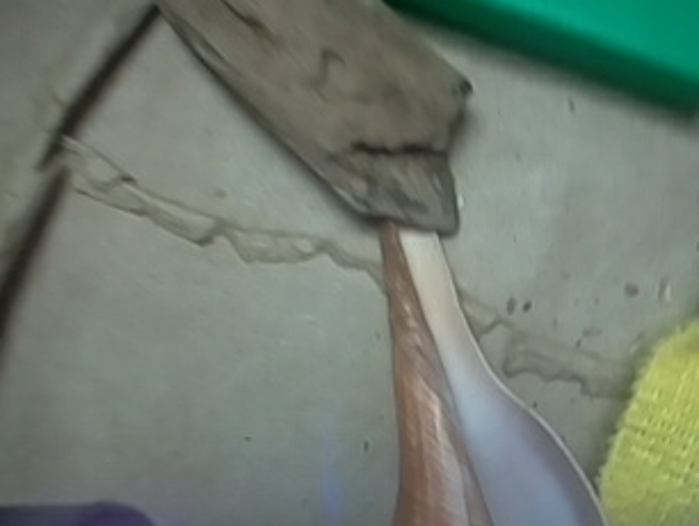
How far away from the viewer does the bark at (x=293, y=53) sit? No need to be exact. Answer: approx. 105mm
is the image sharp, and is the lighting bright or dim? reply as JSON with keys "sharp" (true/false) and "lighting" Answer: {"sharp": false, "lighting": "dim"}
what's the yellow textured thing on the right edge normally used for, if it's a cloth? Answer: wiping and cleaning surfaces
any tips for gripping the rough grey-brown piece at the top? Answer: Grip it gently across its narrow width, since the surface looks uneven and could flake or slip.
